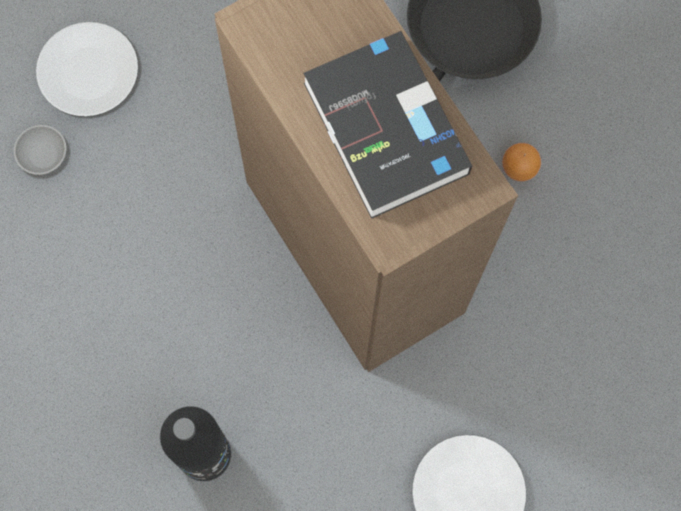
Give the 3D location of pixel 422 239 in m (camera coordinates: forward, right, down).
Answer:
(1.555, 0.099, -0.019)

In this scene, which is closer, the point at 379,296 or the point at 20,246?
the point at 379,296

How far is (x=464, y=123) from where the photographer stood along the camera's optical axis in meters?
1.59

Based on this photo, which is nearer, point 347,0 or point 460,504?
point 347,0

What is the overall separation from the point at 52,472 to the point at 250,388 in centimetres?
35.0

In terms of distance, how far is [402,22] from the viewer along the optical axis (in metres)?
2.33

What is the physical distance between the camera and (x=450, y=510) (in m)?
2.10

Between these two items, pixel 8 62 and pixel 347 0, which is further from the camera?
pixel 8 62

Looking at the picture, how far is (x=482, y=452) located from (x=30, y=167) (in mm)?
915

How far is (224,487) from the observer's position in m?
2.11

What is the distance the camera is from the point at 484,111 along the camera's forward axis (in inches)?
90.15

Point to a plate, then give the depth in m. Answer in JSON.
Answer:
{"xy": [86, 69], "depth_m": 2.301}

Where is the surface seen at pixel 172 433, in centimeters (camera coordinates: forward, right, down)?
(185.7, -24.1, 25.6)

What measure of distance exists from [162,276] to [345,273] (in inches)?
20.56

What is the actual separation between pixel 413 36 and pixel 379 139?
777 millimetres

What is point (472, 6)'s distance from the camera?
2.34 metres

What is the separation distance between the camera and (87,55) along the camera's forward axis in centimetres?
230.8

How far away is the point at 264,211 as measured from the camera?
2233mm

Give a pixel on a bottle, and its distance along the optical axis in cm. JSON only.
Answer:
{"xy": [195, 443], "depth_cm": 185.6}
